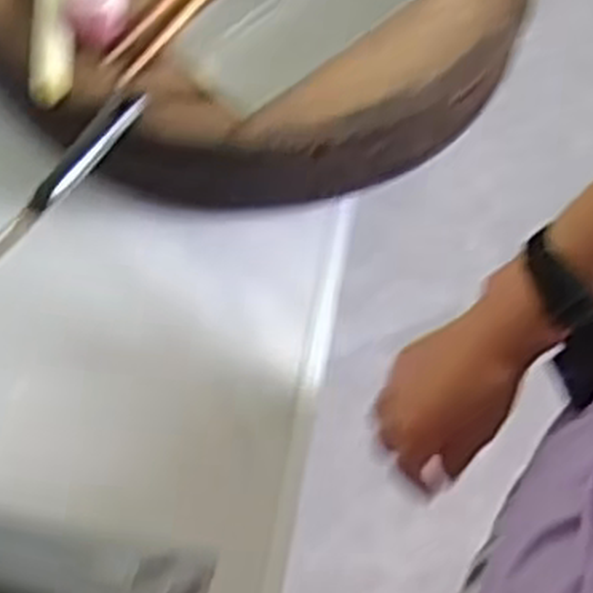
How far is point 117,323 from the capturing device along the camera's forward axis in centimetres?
73.3

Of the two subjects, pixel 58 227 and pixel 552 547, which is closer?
pixel 552 547

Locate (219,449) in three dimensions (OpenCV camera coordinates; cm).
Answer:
(-5.7, 11.3, 74.9)

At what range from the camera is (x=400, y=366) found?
671 mm

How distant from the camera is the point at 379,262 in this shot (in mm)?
1866

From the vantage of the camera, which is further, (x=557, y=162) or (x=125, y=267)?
(x=557, y=162)

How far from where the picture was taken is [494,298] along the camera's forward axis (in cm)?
60.8

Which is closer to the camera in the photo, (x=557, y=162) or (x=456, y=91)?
(x=456, y=91)

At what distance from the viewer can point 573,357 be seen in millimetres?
618

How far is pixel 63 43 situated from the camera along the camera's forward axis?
72.9 cm

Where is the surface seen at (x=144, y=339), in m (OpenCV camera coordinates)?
(-0.111, 0.031, 0.737)

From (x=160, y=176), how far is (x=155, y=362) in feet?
0.464

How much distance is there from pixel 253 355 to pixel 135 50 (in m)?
0.245

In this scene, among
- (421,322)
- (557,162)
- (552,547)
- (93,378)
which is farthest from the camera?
(557,162)

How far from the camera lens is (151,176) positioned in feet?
2.499

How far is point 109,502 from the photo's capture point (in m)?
0.729

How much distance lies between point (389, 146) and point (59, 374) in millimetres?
294

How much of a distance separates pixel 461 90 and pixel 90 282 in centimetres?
31.2

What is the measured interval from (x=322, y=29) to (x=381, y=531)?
876mm

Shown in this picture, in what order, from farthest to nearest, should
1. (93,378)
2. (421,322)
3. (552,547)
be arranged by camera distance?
(421,322) → (93,378) → (552,547)

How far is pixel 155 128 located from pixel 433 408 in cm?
28.3

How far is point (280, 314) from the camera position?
76.4cm

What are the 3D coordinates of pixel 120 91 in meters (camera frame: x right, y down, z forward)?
(-0.130, -0.152, 0.740)
